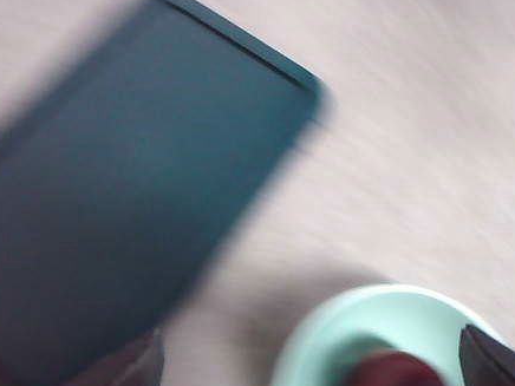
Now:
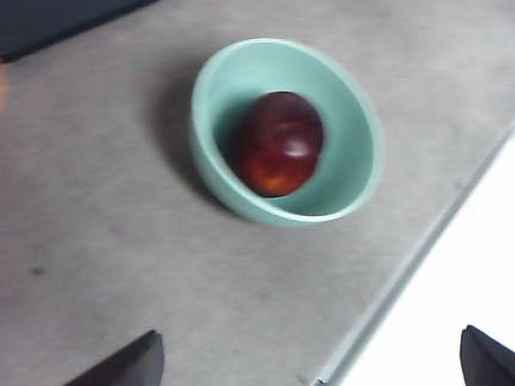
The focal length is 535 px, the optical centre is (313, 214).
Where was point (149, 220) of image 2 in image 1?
out of view
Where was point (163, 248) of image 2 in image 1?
out of view
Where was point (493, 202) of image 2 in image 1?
out of view
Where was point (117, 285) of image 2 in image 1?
out of view
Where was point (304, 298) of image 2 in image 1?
out of view
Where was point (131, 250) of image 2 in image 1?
out of view
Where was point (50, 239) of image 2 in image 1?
out of view
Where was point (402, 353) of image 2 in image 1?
out of view
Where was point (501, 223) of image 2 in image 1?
out of view
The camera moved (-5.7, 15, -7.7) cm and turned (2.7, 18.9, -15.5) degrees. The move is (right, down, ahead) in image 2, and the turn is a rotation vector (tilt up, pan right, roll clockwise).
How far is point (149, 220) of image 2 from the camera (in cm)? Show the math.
Match in image 1: out of view, so can't triangulate
Depth by eye ≈ 31.1 cm
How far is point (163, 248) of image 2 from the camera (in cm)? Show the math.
Match in image 1: out of view, so can't triangulate
Depth by eye ≈ 30.9 cm
